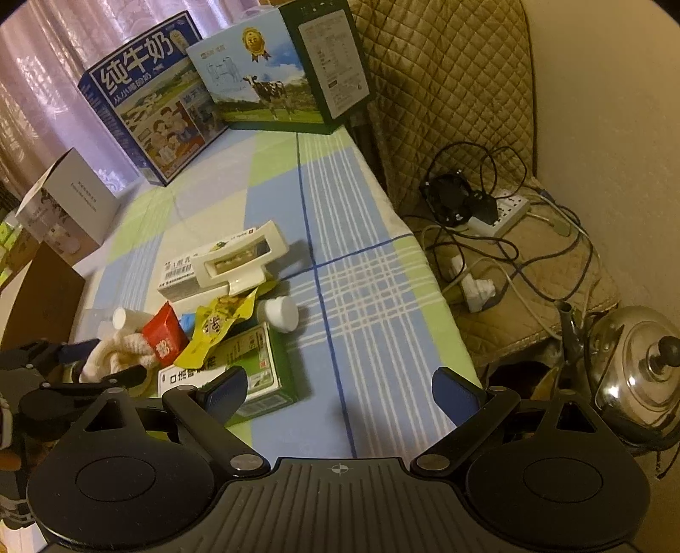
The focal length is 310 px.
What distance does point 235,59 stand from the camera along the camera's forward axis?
0.37 m

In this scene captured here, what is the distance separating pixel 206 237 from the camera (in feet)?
1.21

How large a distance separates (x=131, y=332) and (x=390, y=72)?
583 mm

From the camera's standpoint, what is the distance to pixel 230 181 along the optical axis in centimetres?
42.7

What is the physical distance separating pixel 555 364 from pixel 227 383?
57.6 centimetres

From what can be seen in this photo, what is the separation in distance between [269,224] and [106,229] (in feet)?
1.55

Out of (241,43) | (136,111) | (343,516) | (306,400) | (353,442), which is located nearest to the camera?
(343,516)

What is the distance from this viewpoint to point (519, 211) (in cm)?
61.5

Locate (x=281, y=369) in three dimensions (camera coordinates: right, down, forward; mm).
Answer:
(-42, 54, 218)

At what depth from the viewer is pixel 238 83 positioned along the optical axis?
0.41m

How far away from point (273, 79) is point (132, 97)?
25.7cm

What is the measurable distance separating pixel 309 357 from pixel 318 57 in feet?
1.21

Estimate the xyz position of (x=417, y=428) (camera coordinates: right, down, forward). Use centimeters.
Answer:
(5.0, 8.7, 18.9)

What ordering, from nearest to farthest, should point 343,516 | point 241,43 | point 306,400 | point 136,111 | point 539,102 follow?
1. point 343,516
2. point 306,400
3. point 241,43
4. point 136,111
5. point 539,102

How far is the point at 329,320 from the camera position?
256 millimetres

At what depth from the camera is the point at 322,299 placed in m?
0.27

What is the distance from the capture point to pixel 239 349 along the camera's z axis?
227 mm

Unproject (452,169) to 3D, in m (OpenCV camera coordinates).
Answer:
(0.260, -0.288, 0.664)

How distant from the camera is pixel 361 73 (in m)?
0.40

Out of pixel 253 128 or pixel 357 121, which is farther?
pixel 357 121

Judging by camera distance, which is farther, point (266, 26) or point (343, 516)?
point (266, 26)

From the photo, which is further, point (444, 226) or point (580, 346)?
point (444, 226)

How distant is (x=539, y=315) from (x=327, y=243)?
443 mm
